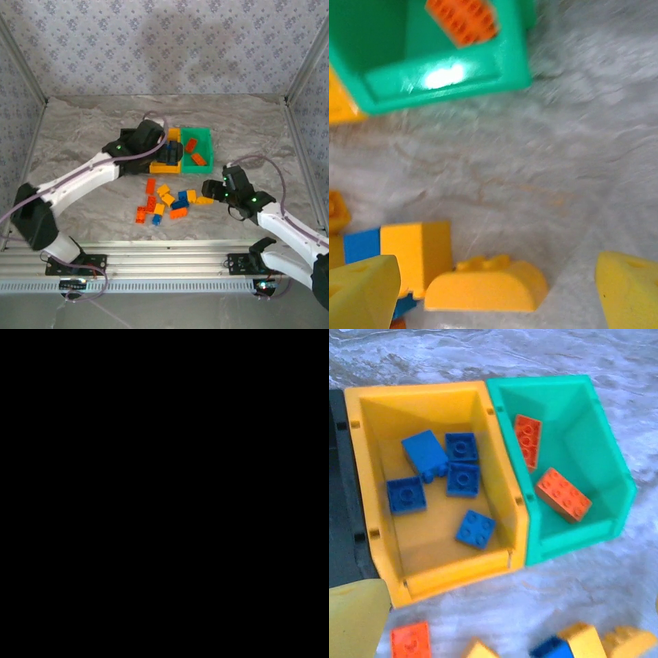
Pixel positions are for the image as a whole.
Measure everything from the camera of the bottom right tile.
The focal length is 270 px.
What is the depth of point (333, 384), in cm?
29.3
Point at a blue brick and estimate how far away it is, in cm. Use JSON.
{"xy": [552, 648], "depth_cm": 25.4}
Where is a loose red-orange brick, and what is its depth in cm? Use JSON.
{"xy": [411, 641], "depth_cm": 23.4}
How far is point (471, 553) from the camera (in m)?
0.28
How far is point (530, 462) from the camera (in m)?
0.31
